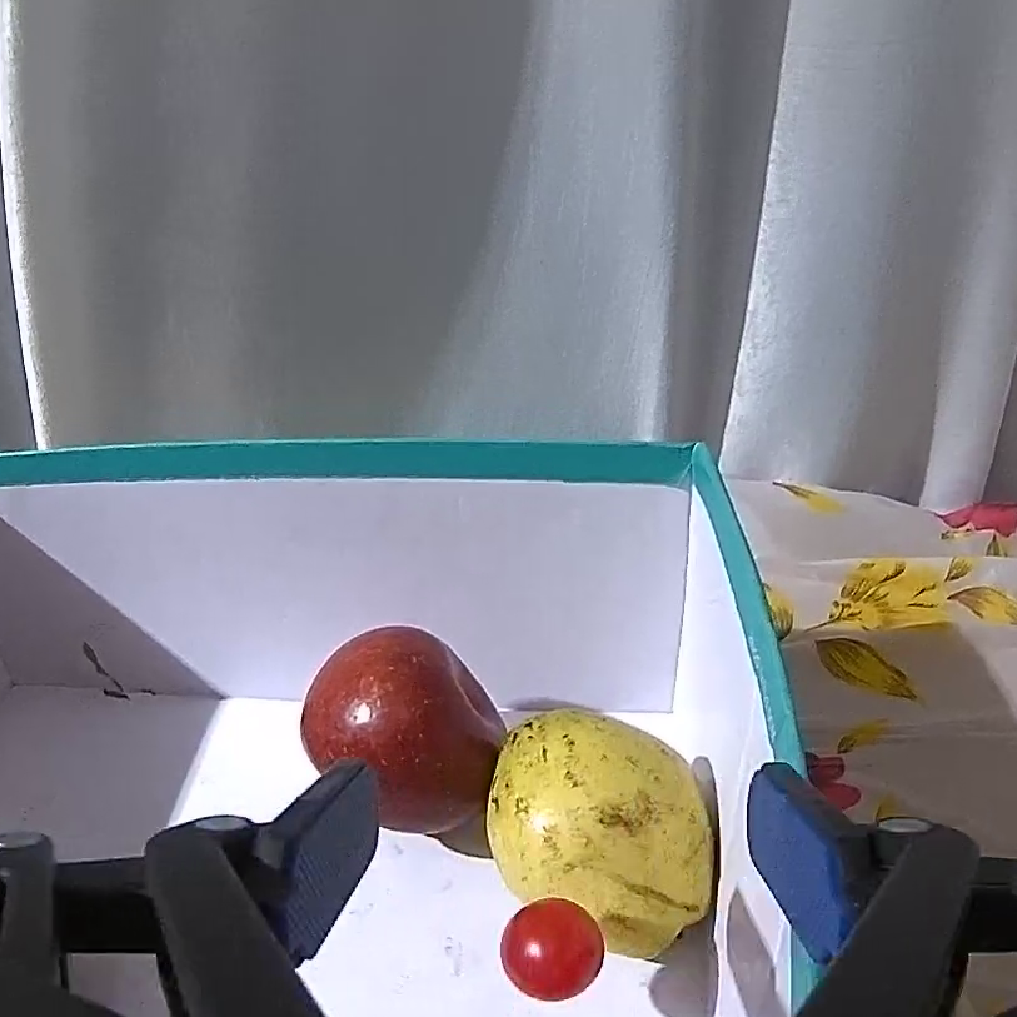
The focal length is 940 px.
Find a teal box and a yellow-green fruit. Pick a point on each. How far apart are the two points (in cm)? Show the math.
Teal box: pixel (78, 644), depth ≈ 34.0 cm
Yellow-green fruit: pixel (598, 819), depth ≈ 23.2 cm
Offset in the image plane ≈ 20.6 cm
Depth offset = 34.0 - 23.2 = 10.8 cm
Straight-line distance = √(offset in the image plane² + depth offset²) = √(20.6² + 10.8²) = 23.3 cm
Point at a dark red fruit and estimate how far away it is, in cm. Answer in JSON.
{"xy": [390, 701], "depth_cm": 25.9}
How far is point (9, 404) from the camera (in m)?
0.399
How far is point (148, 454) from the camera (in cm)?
29.6
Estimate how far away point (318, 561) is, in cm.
31.4
